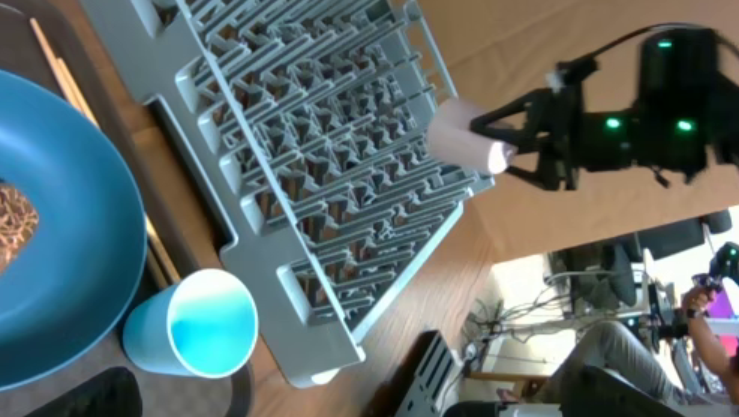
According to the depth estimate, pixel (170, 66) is 16.0 in from the camera.
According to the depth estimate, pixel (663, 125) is 17.9 in from the camera.
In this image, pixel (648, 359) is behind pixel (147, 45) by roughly 57.8 in.
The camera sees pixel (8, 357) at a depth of 11.4 in.
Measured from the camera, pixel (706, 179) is 32.1 in away.
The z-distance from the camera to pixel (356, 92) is 28.1 in.
